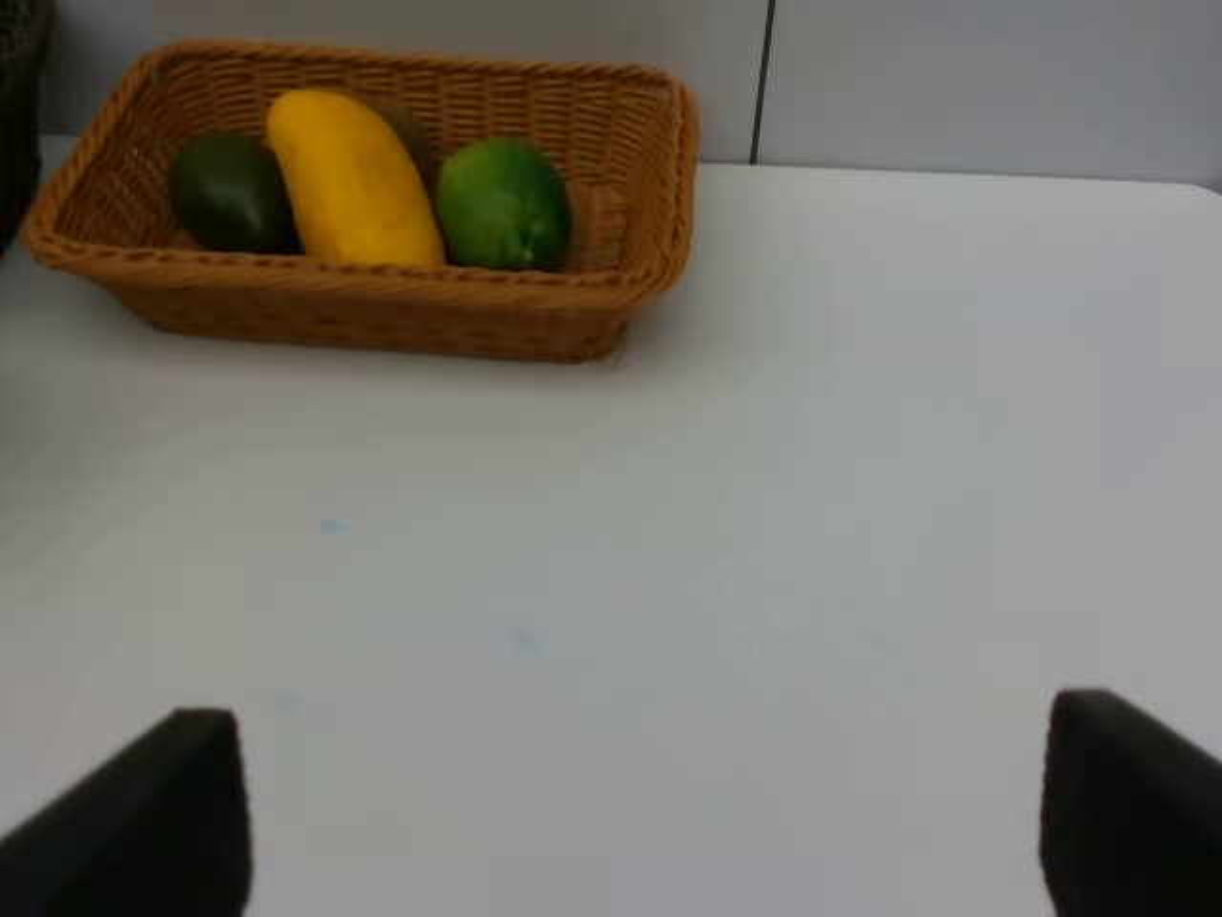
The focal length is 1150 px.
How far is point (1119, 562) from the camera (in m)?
0.465
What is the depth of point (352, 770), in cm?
39.7
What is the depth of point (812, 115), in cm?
63.7
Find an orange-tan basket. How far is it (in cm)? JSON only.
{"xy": [384, 316], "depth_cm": 51.4}
